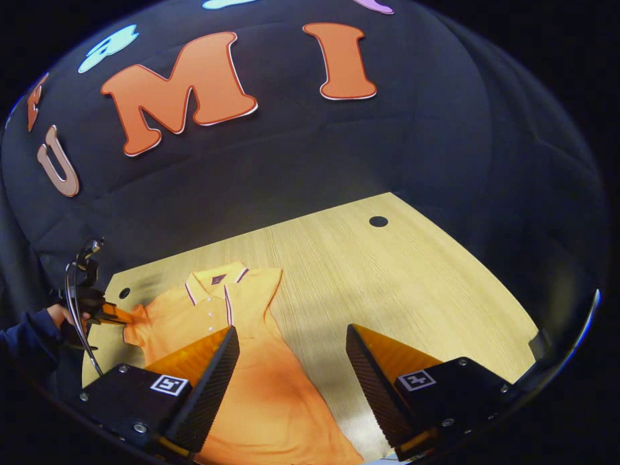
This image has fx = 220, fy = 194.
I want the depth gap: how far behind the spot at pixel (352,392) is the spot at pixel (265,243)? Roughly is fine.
36 centimeters
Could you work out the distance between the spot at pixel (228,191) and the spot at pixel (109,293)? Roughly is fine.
61 centimeters
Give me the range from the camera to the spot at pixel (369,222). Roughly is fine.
60 centimeters
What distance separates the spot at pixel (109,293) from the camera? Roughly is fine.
48 centimeters
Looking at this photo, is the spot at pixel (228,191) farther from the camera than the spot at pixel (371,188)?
nope
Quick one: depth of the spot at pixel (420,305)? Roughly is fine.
34 centimeters
